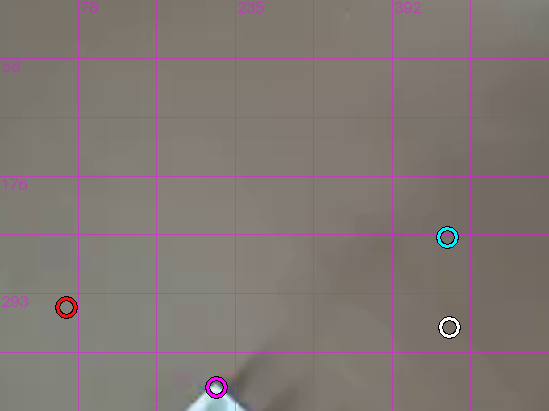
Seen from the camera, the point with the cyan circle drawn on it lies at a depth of 53 centimeters.
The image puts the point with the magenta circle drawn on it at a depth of 53 centimeters.
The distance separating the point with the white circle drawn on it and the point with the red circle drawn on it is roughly 25 centimeters.
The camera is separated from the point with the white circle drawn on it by 53 centimeters.
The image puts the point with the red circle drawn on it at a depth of 54 centimeters.
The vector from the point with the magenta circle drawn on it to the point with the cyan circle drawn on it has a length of 18 centimeters.
